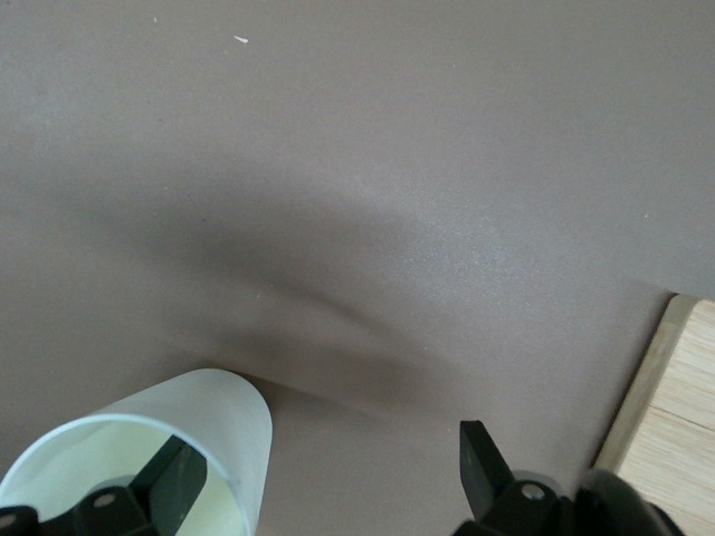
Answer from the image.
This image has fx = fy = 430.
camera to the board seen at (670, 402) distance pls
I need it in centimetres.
~18.5 centimetres
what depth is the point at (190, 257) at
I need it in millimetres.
~198 millimetres
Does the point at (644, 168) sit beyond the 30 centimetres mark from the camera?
no
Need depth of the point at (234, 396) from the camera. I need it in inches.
~6.8 inches
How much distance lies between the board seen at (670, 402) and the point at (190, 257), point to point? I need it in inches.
~8.7 inches
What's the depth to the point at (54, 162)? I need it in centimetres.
~19.6 centimetres
